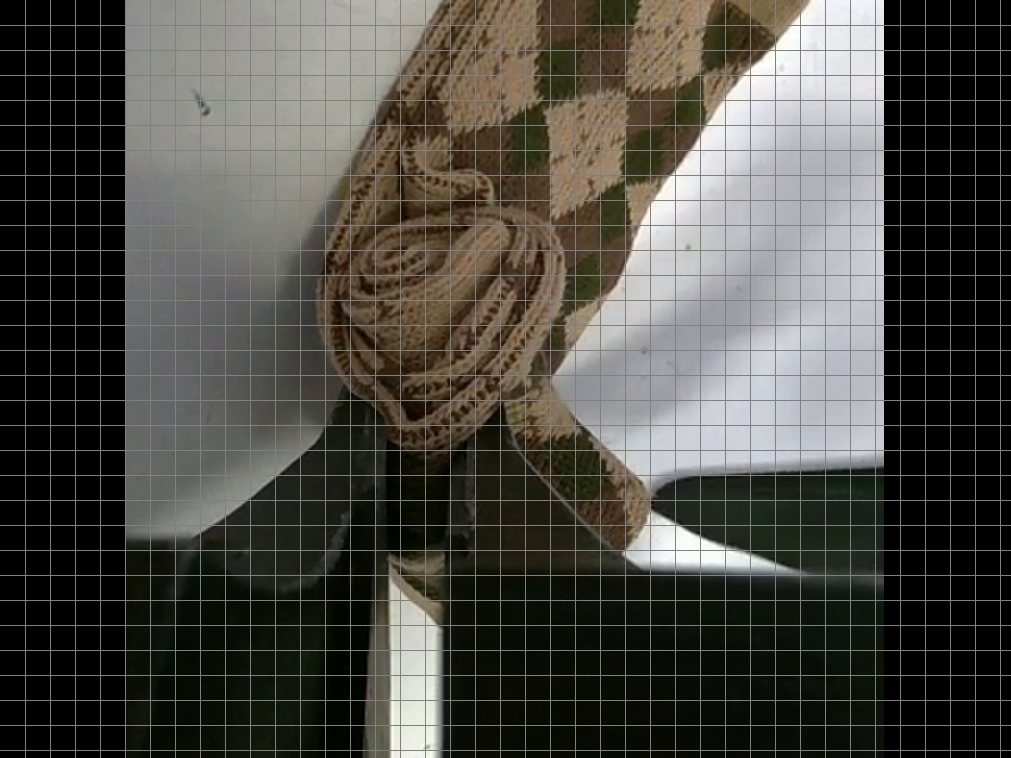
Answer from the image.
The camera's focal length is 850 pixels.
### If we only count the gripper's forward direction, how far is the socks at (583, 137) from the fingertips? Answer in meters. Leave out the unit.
0.054

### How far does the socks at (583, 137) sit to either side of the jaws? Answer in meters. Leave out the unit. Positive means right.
0.028

